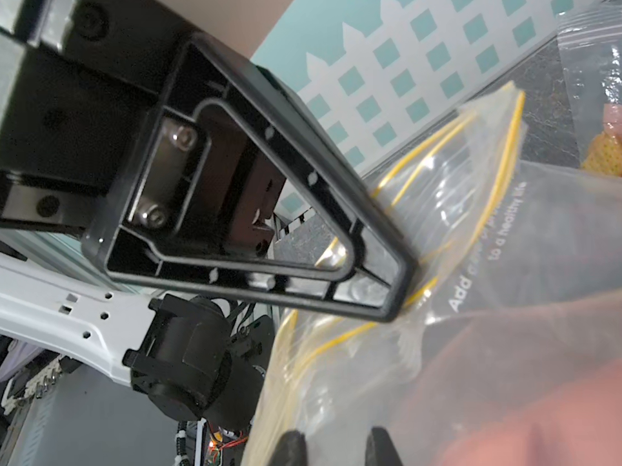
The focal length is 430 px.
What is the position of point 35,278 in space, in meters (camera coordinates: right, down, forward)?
(-0.229, 0.034, 0.380)

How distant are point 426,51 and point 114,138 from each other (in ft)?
1.86

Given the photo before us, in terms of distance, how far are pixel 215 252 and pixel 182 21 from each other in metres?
0.06

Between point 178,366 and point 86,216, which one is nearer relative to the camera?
point 86,216

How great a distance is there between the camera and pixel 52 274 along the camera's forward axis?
38.5 centimetres

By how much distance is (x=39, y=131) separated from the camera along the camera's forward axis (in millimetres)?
105

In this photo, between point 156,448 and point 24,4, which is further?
point 156,448

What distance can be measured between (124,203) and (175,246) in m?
0.02

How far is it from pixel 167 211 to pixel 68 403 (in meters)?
0.74

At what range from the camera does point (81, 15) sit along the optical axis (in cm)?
9.5

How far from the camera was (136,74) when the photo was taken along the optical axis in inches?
4.23

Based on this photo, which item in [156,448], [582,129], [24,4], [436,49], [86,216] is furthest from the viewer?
[436,49]

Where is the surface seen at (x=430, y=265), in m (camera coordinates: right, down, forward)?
(0.026, 0.006, 0.094)

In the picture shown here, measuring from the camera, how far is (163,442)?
532mm

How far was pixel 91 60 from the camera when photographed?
10.0 centimetres

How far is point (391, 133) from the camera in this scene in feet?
2.16

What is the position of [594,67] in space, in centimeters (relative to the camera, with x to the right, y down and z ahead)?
(23.6, -12.8, 34.1)

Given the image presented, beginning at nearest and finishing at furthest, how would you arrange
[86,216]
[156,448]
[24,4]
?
[24,4] < [86,216] < [156,448]

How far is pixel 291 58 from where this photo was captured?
1.901ft

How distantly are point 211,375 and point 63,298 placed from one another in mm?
137

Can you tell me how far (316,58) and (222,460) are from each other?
18.34 inches

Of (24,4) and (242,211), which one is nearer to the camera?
(24,4)

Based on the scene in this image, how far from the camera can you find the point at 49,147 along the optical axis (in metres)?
0.11
